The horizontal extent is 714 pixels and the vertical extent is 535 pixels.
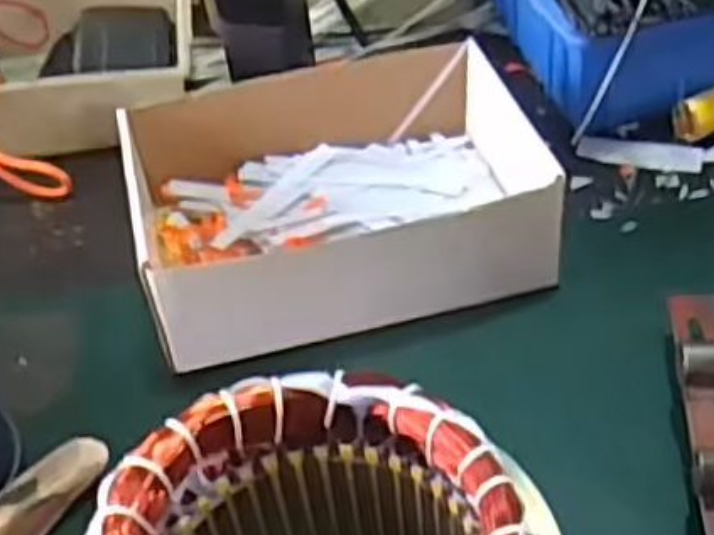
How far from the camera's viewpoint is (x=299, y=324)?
0.582 m

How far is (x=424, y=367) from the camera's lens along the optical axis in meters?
0.572

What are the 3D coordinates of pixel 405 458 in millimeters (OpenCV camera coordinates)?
(17, 66, 344)

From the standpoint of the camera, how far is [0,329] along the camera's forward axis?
630 millimetres

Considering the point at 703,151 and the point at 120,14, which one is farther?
the point at 120,14

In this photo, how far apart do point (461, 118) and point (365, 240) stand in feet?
0.637

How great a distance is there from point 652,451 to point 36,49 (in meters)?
0.596

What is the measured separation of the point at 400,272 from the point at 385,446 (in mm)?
236

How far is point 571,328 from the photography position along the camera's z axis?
591 millimetres

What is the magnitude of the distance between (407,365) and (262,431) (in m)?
0.231

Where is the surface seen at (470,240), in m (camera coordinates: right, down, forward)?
(0.065, -0.015, 0.566)

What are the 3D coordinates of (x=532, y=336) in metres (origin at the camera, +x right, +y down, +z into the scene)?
(0.105, 0.041, 0.589)

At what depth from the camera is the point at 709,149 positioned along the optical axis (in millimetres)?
715

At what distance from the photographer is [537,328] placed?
0.593 meters

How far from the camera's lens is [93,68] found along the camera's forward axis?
2.534 feet

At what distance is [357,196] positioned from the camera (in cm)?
66.7

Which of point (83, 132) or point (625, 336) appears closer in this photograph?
point (625, 336)

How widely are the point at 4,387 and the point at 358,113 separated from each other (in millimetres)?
296

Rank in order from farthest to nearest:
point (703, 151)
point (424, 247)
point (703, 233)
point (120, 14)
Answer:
point (120, 14), point (703, 151), point (703, 233), point (424, 247)

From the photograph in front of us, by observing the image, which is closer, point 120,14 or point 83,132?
point 83,132

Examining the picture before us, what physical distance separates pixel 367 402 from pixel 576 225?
363 millimetres

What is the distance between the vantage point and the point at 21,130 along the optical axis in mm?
732

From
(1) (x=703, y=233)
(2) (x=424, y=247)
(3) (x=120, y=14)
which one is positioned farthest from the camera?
(3) (x=120, y=14)
